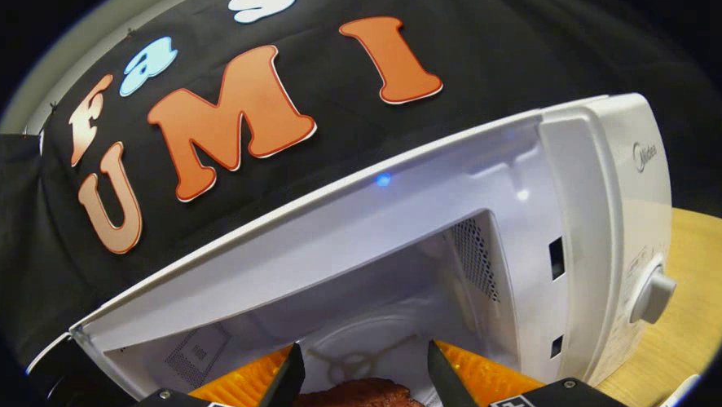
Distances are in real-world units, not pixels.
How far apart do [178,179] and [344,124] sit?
384 mm

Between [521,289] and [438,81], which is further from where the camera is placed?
[438,81]

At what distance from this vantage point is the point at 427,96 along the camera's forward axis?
51.0 cm

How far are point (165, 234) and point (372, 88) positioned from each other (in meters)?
0.58

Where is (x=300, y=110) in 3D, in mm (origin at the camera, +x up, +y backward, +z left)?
(215, -487, 121)

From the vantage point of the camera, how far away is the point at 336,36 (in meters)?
0.49

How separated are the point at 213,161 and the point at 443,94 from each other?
0.52m

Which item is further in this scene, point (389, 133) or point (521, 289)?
point (389, 133)

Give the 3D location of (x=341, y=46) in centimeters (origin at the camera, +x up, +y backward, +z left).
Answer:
(40.4, -48.9, 4.2)

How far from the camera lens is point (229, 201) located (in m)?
0.48

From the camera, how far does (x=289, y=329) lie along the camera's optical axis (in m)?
0.29

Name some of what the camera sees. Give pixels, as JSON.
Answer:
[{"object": "microwave oven", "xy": [570, 201]}, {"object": "glass turntable", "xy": [369, 347]}, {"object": "wooden table", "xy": [684, 356]}, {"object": "round dial", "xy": [651, 297]}]

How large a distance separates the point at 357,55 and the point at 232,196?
1.424 ft

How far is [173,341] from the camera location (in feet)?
0.55

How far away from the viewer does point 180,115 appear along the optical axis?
1.510 ft

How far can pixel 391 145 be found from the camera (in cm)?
50.6

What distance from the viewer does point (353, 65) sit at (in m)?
0.49
